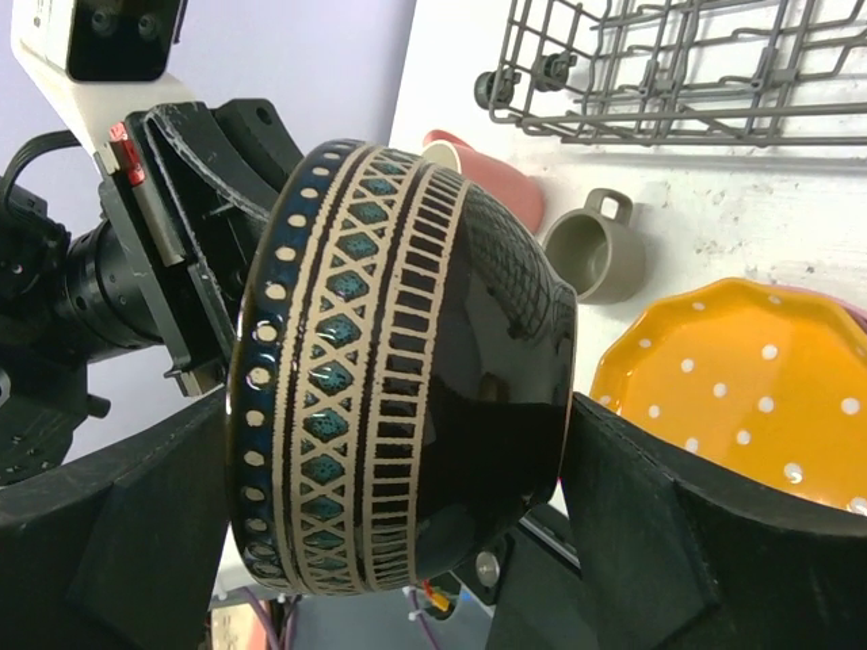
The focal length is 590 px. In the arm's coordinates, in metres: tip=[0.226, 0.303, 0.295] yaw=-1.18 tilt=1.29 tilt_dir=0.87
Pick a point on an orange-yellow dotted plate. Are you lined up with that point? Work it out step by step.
Orange-yellow dotted plate: at (744, 371)
Where the gripper would land if lowered vertically: (826, 403)
Error right in the image ≈ -0.039 m
Error up in the image ≈ 0.018 m
Image right, in the arm's axes = (cos(yaw), sin(yaw)) = (cos(-1.18), sin(-1.18)) = (0.381, -0.925)
Image up, in the arm's axes = (-sin(yaw), cos(yaw)) = (0.925, 0.381)
Move = error right × image right + error up × image up = -0.039 × (0.381, -0.925) + 0.018 × (0.925, 0.381) = (0.002, 0.043) m
Goal = tip + move = (0.226, 0.303) + (0.002, 0.043) = (0.228, 0.346) m
Distance to move = √(0.002² + 0.043²) = 0.043 m
Lined up (within 0.02 m)? 0.043 ≥ 0.02, so no
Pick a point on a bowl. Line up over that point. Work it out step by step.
Bowl: at (405, 351)
Where the gripper would land if lowered vertically: (826, 403)
Error right in the image ≈ 0.042 m (measured parallel to the ground, though from here the point appears left of the landing spot)
Error up in the image ≈ 0.007 m
Image right, in the arm's axes = (cos(yaw), sin(yaw)) = (cos(-1.18), sin(-1.18)) = (0.381, -0.925)
Image up, in the arm's axes = (-sin(yaw), cos(yaw)) = (0.925, 0.381)
Move = error right × image right + error up × image up = 0.042 × (0.381, -0.925) + 0.007 × (0.925, 0.381) = (0.022, -0.036) m
Goal = tip + move = (0.226, 0.303) + (0.022, -0.036) = (0.248, 0.267) m
Distance to move = √(0.022² + (-0.036)²) = 0.042 m
Lined up to begin with (within 0.02 m)? 0.042 ≥ 0.02, so no
